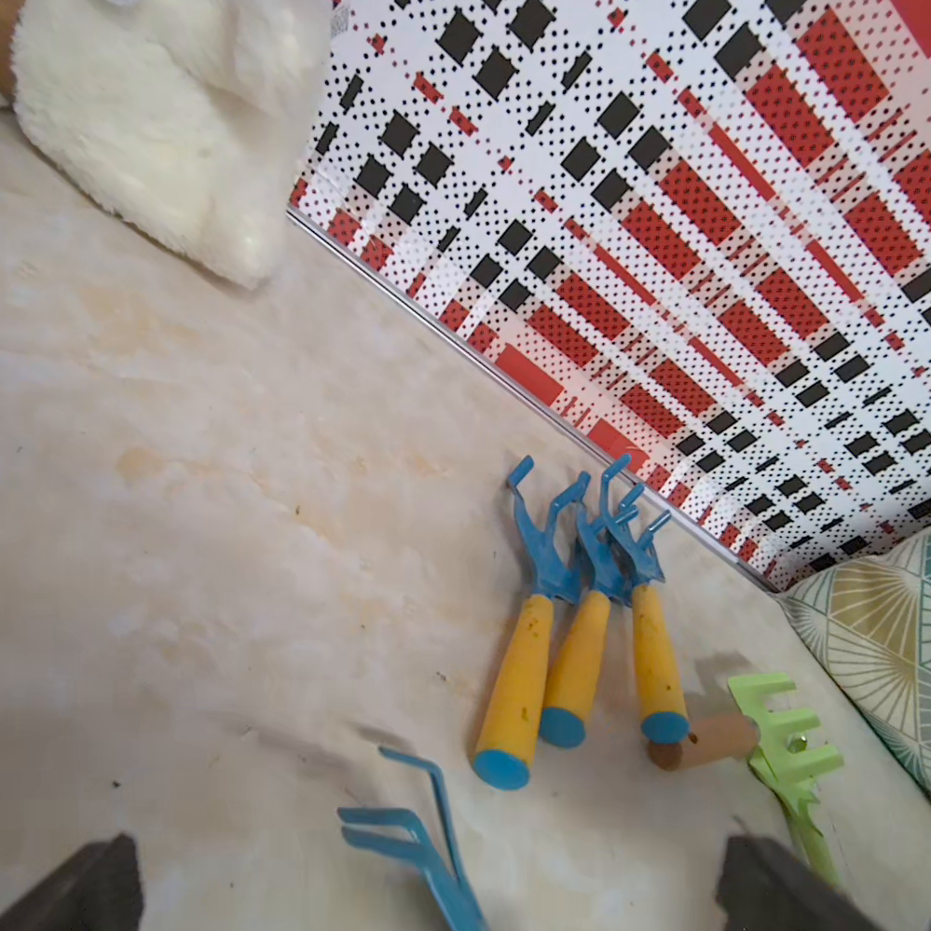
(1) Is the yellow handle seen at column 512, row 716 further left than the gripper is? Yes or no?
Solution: no
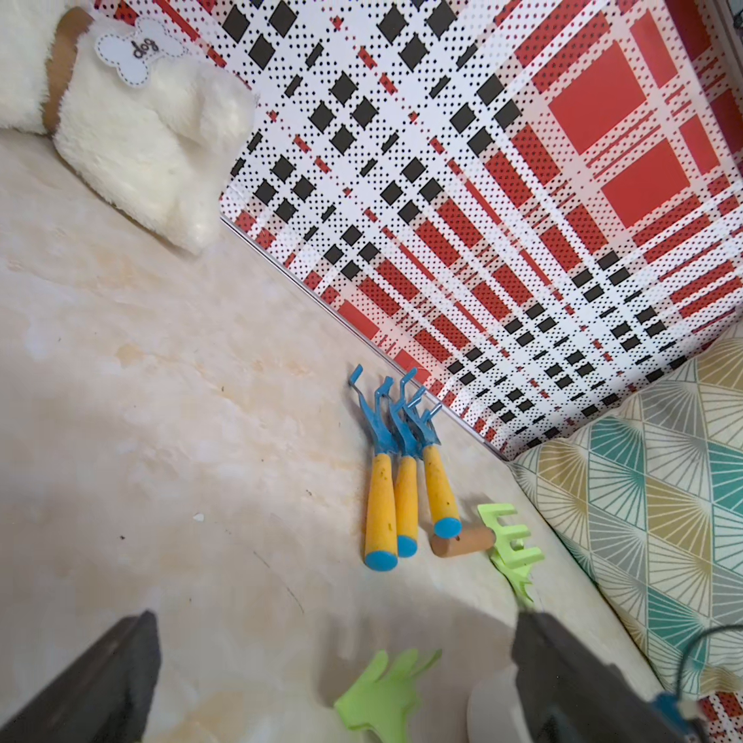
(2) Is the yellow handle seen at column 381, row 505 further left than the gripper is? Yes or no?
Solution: no
